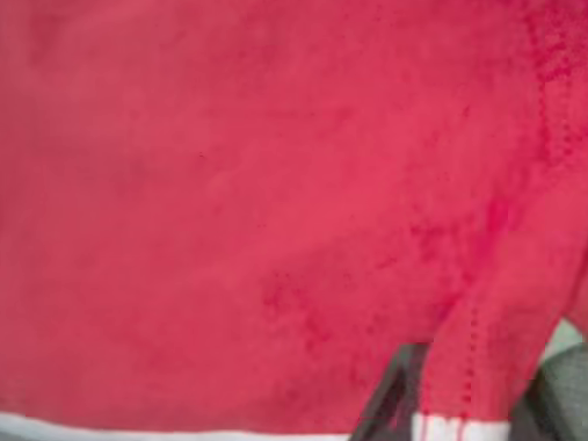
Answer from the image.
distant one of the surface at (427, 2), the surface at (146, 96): The surface at (146, 96)
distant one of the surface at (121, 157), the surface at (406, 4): The surface at (121, 157)
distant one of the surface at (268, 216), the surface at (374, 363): The surface at (268, 216)
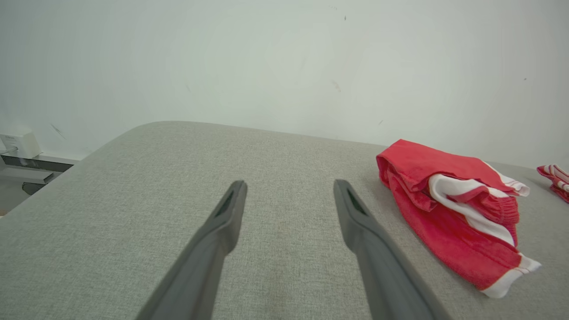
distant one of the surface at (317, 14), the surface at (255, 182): The surface at (317, 14)
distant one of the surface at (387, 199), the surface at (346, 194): The surface at (387, 199)
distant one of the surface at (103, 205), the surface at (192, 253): The surface at (103, 205)
